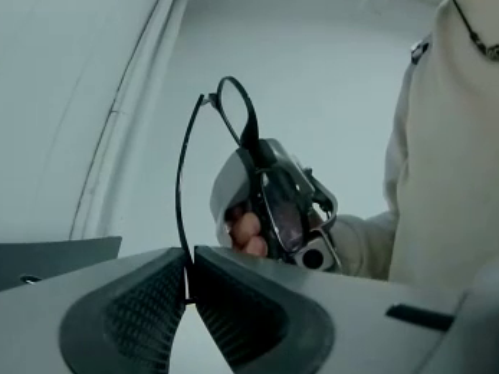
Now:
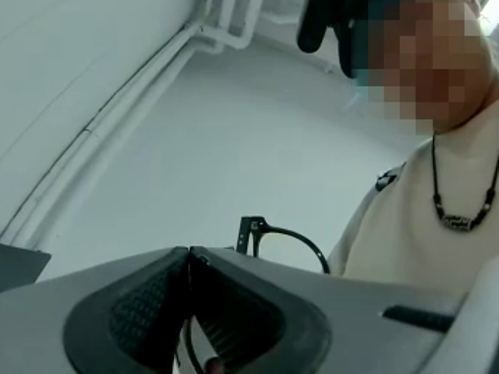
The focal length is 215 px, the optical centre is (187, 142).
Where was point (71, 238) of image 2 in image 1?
[133, 217]
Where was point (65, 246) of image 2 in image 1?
[130, 227]
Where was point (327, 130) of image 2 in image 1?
[347, 36]
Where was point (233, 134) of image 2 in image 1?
[255, 68]
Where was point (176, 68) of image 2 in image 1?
[175, 23]
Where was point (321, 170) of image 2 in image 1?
[354, 78]
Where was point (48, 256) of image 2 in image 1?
[119, 239]
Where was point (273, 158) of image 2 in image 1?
[302, 80]
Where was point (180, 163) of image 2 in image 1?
[212, 112]
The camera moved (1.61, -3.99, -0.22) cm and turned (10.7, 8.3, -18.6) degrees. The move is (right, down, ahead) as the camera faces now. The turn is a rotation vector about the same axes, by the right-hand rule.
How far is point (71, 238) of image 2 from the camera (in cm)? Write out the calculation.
Same point in image 1: (133, 217)
Lens distortion: too large to triangulate
Depth by eye ≈ 96.6 cm
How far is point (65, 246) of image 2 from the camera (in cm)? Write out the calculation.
Same point in image 1: (130, 227)
Lens distortion: too large to triangulate
Depth by eye ≈ 93.9 cm
